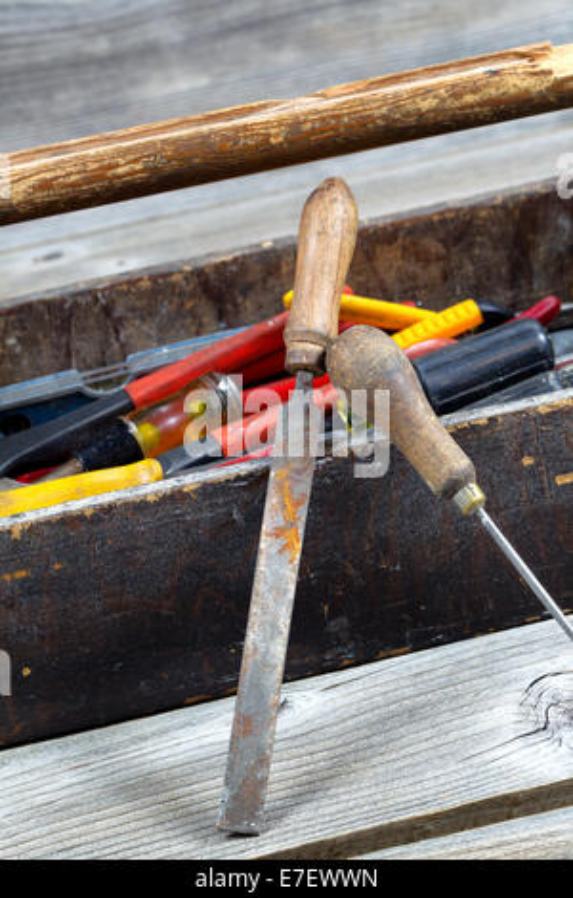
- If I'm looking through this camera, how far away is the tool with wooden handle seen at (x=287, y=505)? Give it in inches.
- About 37.3 in.
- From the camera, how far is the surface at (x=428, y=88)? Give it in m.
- About 1.031 m.
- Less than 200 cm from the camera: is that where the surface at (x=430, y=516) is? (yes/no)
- Yes.
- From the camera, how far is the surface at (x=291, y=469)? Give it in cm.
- About 95.9 cm.
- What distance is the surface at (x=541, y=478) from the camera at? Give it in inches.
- About 40.5 in.
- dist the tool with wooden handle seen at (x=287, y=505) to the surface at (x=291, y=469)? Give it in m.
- About 0.022 m.
